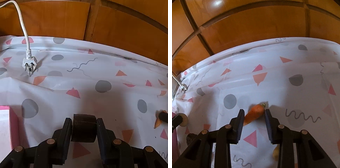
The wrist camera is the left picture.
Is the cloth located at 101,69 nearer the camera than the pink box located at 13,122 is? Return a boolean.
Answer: False
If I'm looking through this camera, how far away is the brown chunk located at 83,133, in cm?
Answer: Around 10.6 cm
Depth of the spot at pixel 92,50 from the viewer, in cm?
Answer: Around 29.0 cm
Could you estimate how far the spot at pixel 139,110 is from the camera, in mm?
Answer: Around 196 mm
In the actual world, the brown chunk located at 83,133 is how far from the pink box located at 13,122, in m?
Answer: Around 0.090 m
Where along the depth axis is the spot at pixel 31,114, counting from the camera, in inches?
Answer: Around 5.2 in
